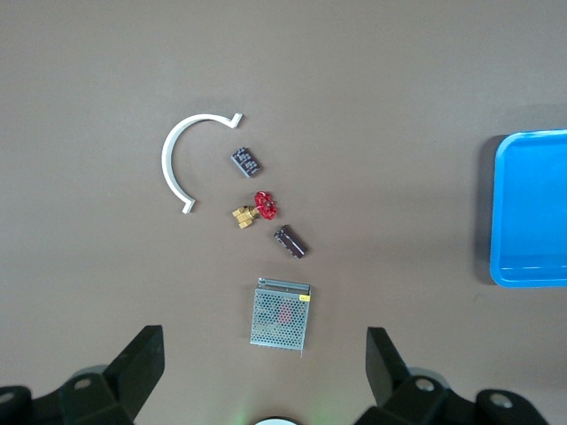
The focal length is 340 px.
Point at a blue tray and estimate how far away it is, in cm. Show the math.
Position in the image: (529, 212)
Edge pixels: (528, 132), (528, 287)
Apparent size = 287 - 132 = 155 px
Physical size ≈ 26.1 cm
Distance from the camera = focal length * physical size / apparent size = 340 * 26.1 / 155 = 57.3 cm
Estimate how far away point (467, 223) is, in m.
0.604
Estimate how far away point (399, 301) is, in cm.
63.8
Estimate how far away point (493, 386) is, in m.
0.655
